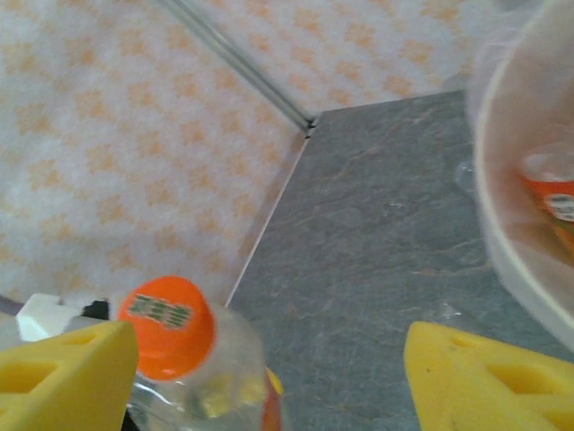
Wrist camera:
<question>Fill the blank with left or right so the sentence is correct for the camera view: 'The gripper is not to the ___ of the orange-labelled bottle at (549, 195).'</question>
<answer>right</answer>
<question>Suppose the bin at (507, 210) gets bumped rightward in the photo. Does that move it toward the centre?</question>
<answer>no</answer>
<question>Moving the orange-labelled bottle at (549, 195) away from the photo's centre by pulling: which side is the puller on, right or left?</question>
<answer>right</answer>
